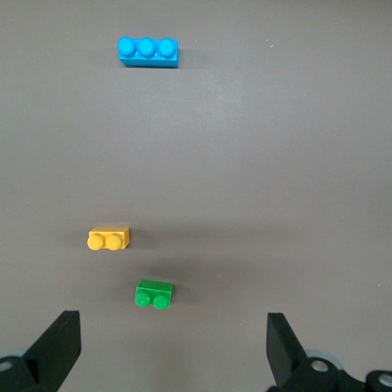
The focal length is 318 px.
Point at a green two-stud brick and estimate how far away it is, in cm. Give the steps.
Location: (153, 294)
Edges: (136, 292), (171, 297)
Span in pixels = √((171 − 136)² + (297 − 292)²) = 35 px
Actual span ≈ 6.3 cm
Depth = focal length × actual span ÷ span in pixels = 318 × 6.3 ÷ 35 = 57.2 cm
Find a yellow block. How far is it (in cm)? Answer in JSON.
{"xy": [109, 238], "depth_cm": 52.8}
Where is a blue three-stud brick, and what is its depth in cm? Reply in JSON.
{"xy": [148, 51], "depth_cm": 48.8}
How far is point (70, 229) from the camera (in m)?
0.585
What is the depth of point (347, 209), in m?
0.580
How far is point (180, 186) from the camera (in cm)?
57.4
